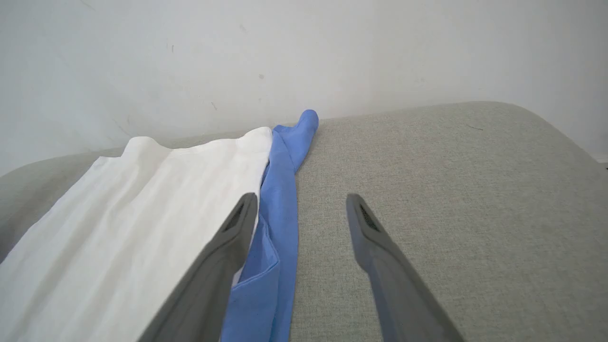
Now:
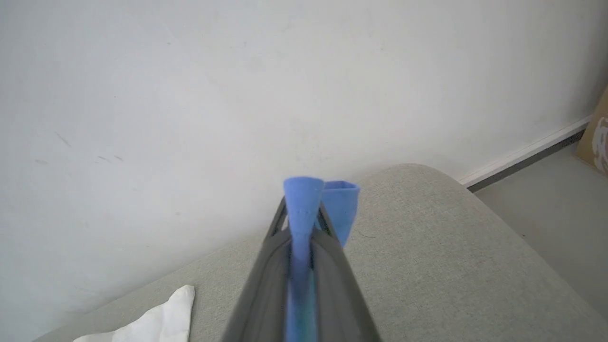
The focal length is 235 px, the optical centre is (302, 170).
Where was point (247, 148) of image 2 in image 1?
[370, 22]
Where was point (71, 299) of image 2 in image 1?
[117, 125]
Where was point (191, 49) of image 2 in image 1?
out of view
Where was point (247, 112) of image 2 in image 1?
out of view
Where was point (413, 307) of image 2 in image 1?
[525, 174]
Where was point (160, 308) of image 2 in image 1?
[233, 140]
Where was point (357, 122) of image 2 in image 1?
[477, 44]
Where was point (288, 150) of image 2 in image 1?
[402, 44]
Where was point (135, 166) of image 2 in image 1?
out of view
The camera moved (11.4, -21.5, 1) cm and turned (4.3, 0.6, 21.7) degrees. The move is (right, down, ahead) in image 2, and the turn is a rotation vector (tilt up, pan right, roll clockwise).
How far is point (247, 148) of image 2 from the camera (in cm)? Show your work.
Match in image 1: (370, 22)
Lens distortion: small
Without the rotation = (370, 22) rotated by (-4.3, -0.6, -21.7) degrees = (311, 32)
Parallax in y = 32 - 148 = -116 px
Pixels from centre = 32 - 170 = -138 px
Depth = (focal length * move down - pixels from centre * move ahead) / parallax = (235 * (-21.5) - (-138) * 1) / (-116) = (-5052.5 - (-138)) / (-116) = -4914.5 / (-116) = 42.4 cm
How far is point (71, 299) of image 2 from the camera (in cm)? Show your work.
Match in image 1: (117, 125)
Lens distortion: too large to triangulate
Depth: about 55.7 cm
